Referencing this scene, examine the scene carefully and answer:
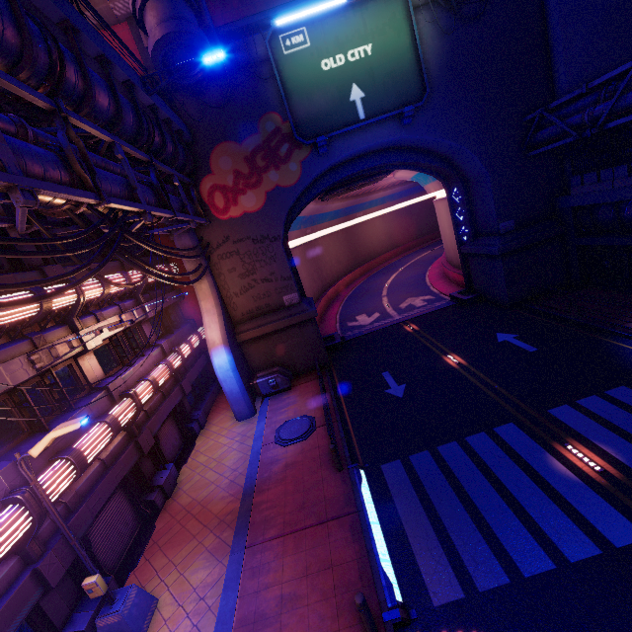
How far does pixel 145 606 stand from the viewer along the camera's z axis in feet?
28.4

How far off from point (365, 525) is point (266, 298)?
13741mm

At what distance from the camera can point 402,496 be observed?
32.8ft

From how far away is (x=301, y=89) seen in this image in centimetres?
1683

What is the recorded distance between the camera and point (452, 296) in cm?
2542

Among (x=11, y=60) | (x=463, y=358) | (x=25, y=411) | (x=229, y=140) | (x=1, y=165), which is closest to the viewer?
(x=1, y=165)

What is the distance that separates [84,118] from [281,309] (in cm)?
1329

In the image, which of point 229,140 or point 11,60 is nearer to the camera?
point 11,60

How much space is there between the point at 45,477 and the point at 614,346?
20.8 m

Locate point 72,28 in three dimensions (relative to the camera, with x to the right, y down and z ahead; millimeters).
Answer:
(-6199, -7330, 8047)

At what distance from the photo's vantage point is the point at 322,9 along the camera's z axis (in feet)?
52.3

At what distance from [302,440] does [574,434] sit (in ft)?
32.3

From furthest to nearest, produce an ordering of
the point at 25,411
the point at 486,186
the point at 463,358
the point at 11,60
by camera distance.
the point at 486,186, the point at 463,358, the point at 25,411, the point at 11,60

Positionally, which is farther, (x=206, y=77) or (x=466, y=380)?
(x=206, y=77)

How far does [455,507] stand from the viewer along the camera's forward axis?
9086 mm

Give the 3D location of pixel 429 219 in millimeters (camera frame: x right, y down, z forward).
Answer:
(21424, -18243, 59875)

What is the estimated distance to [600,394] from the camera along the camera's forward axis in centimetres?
1130

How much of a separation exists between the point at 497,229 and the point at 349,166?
1031cm

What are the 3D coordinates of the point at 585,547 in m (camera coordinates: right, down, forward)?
(6.13, 5.28, 7.20)

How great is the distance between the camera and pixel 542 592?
6.69 m

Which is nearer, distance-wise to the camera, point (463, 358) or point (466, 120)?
point (463, 358)

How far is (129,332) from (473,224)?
22594 mm

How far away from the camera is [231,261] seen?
19.3 meters
